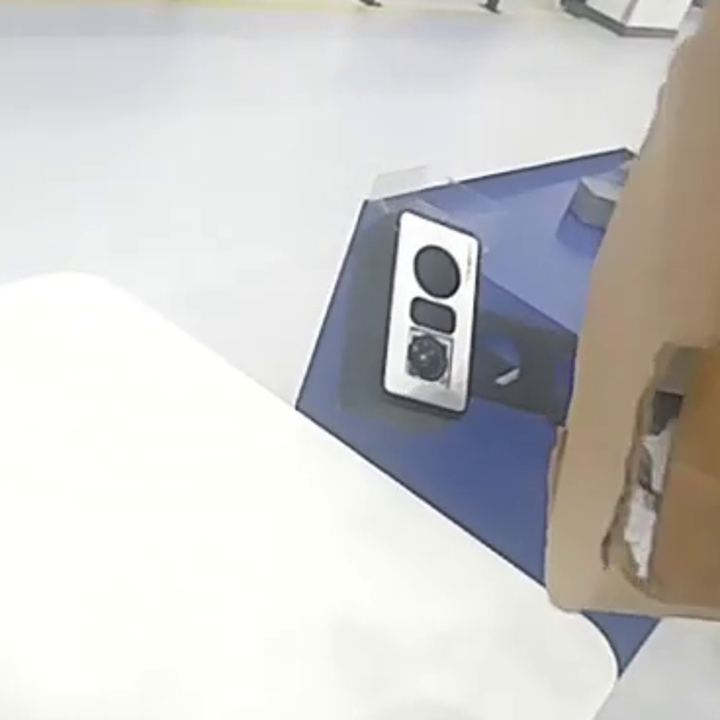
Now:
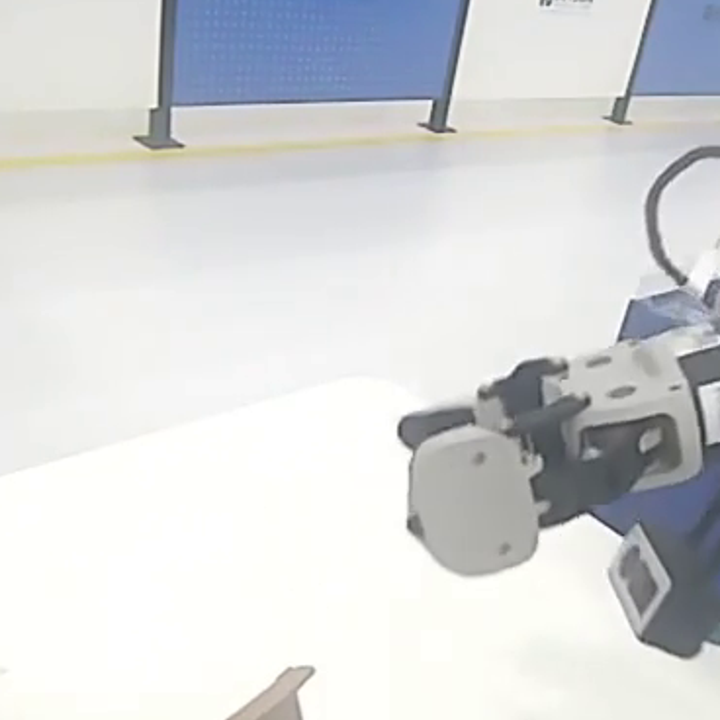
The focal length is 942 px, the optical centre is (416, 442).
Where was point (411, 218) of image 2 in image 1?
[147, 89]
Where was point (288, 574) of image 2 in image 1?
[0, 497]
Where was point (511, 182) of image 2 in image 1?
[256, 58]
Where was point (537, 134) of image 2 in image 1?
[280, 6]
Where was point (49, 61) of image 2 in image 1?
out of view
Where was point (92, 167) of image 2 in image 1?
out of view
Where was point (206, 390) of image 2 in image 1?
out of view
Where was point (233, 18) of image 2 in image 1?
out of view
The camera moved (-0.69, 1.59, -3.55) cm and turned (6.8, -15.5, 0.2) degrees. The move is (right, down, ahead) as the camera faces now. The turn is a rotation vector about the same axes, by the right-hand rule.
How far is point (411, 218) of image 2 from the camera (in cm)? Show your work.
Same point in image 1: (147, 89)
Lens distortion: small
With the camera's turn undone = (147, 89) rotated by (-6.8, 15.5, -0.2) degrees = (413, 223)
Parallax in y = 223 - 218 = 5 px, too small to triangulate
Depth by eye ≈ 345.5 cm
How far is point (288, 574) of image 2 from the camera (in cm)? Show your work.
Same point in image 1: (0, 497)
Lens distortion: small
With the camera's turn undone = (0, 497) rotated by (-6.8, 15.5, -0.2) degrees = (275, 604)
Parallax in y = 604 - 574 = 30 px
Pixels from centre = 604 - 442 = 162 px
Depth = (focal length · move down - pixels from centre · move ahead) / parallax = (942 · 1.59 - 162 · (-3.55)) / 30 = (1497.78 - (-575.1)) / 30 = 2072.88 / 30 = 69.1 cm
